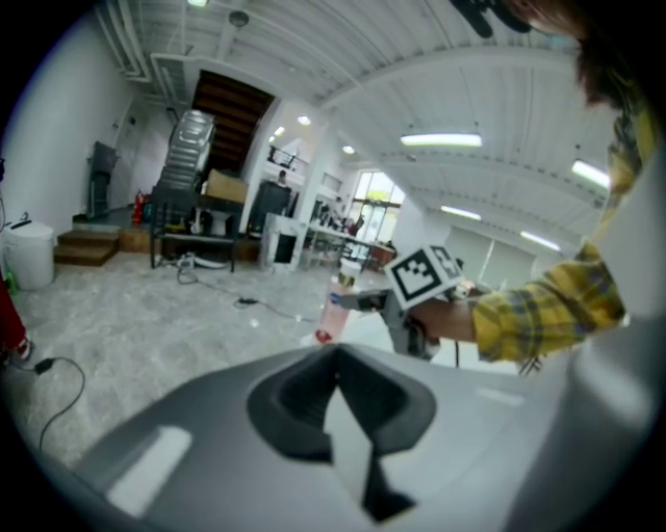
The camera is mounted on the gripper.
Check: the point at x=317, y=170 nearer than 1.2 meters to camera? (Y/N)
Answer:
N
Check: the point at x=250, y=244 nearer than 1 meter to camera? (Y/N)
Answer:
N
Check: the point at x=306, y=315 nearer than 0.9 meters to camera? (Y/N)
Answer:
N
Check: the point at x=406, y=267 nearer than 0.32 meters to camera? (Y/N)
Answer:
Y
Check: the point at x=252, y=335 nearer than 0.4 meters to camera? (Y/N)
Answer:
N
Check: the point at x=336, y=328 nearer than 0.5 meters to camera? (Y/N)
Answer:
Y
From this vantage point, how far off is the point at x=301, y=243, in m? No need to be exact. Reply in plain English.
Answer:
Roughly 2.3 meters from the viewpoint.
